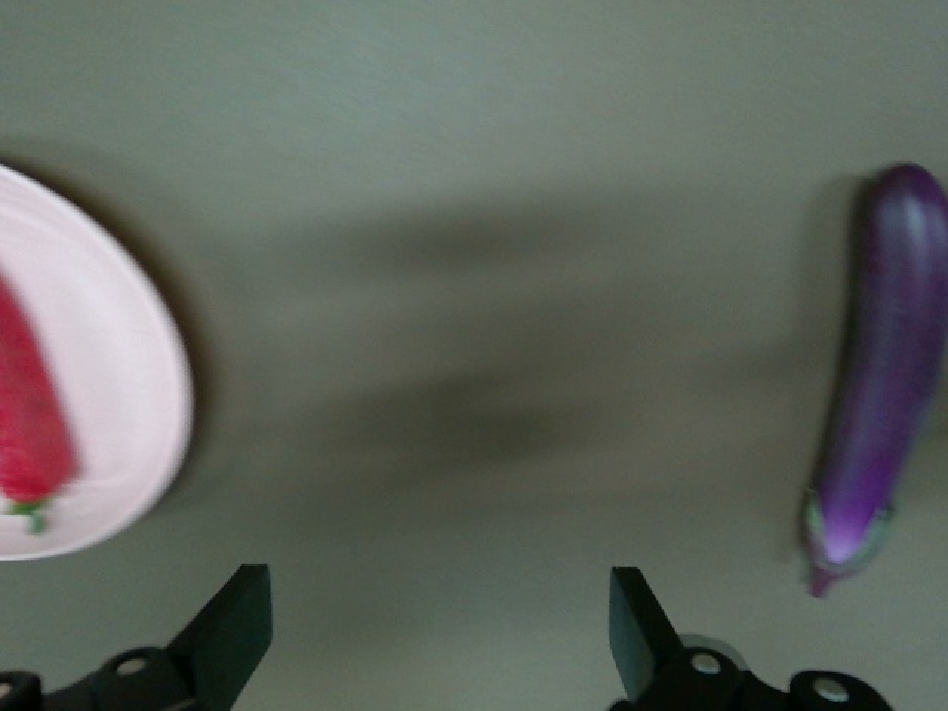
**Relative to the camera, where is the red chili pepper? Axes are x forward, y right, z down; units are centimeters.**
(27.7, -21.5, 4.7)

